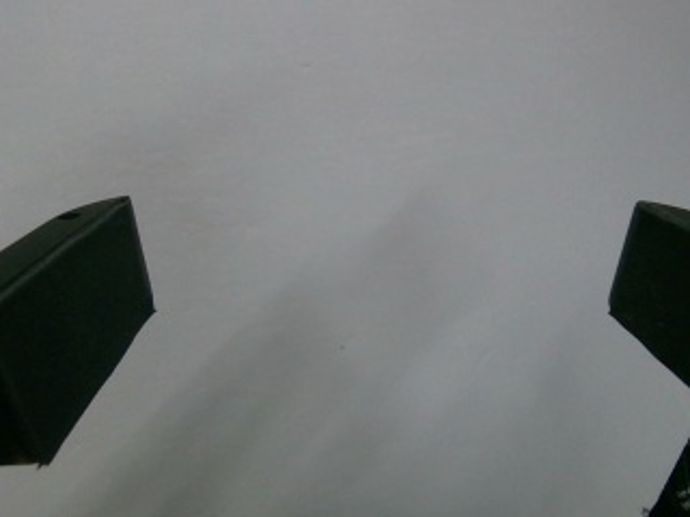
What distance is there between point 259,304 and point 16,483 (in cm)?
7.7

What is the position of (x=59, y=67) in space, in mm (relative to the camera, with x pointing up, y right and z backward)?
(70, -104, -171)

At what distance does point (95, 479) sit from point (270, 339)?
58 mm

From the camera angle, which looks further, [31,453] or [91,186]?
[91,186]

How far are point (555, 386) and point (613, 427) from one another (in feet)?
0.071

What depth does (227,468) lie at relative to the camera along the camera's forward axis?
0.421ft

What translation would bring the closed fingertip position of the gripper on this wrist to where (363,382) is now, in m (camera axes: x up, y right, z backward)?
(-0.042, -0.001, -0.034)

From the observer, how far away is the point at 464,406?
0.142 meters

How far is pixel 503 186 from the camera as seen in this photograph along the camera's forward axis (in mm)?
174

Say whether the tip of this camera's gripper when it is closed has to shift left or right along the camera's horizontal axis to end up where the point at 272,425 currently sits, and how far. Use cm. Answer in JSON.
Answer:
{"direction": "left", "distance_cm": 2.7}

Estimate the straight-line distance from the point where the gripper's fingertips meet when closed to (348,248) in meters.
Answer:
0.050

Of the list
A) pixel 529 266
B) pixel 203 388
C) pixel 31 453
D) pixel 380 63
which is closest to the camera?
pixel 31 453

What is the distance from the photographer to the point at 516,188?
0.174 metres

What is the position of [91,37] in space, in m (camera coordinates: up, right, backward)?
(0.084, -0.096, -0.178)

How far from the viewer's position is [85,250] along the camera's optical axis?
0.072 meters

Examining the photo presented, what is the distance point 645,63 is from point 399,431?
0.196m

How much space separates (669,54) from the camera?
0.692 feet

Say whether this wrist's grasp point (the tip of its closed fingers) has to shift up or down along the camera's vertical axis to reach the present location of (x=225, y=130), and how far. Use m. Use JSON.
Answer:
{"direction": "up", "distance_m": 0.042}

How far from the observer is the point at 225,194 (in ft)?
0.523

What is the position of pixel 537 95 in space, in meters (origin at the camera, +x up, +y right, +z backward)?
(0.068, 0.080, -0.192)

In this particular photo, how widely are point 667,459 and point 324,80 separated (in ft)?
0.576

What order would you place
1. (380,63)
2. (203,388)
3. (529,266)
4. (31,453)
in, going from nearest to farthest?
(31,453) → (203,388) → (529,266) → (380,63)

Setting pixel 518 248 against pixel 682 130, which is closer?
pixel 518 248

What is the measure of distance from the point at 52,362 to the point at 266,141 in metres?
0.119

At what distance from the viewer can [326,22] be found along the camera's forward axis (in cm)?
19.3

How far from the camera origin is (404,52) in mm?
192

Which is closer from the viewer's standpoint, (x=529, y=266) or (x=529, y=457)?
(x=529, y=457)
